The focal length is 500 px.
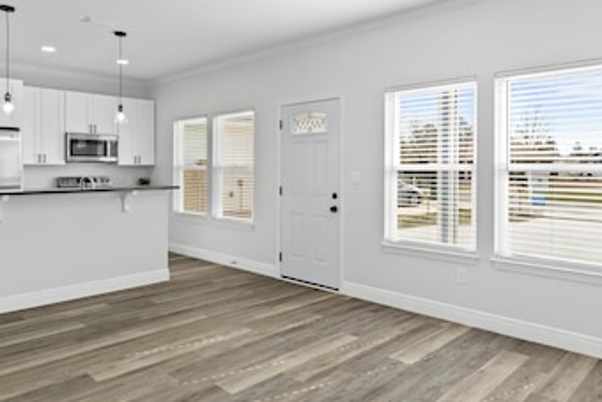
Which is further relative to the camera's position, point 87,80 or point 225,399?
point 87,80

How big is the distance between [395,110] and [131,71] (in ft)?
14.5

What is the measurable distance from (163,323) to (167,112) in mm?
4319

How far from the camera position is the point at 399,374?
3334mm

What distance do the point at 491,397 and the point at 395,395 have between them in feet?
1.86

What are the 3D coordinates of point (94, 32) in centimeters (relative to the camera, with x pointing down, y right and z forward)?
(-183, -223, 530)

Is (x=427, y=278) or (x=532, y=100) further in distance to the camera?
(x=427, y=278)

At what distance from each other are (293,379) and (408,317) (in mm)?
1640

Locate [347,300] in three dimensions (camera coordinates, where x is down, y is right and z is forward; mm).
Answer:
(998, 479, 5126)

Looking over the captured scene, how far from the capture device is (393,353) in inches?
146

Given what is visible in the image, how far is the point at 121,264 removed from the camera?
5.55 metres

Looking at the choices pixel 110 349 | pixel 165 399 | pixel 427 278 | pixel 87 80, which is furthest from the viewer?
pixel 87 80

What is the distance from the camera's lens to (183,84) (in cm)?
746

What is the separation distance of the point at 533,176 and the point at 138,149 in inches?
235

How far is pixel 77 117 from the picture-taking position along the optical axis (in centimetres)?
716

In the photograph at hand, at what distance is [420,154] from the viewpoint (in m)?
4.65

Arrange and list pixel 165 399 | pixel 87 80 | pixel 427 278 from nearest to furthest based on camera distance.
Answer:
pixel 165 399 → pixel 427 278 → pixel 87 80

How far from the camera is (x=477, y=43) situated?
412 centimetres

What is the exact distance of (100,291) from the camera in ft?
17.6

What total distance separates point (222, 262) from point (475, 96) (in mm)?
4154

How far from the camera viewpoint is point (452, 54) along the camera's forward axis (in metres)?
4.29

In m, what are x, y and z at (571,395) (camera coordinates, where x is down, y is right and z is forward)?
(1.16, 1.62, 3.03)

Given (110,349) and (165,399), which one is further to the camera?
(110,349)
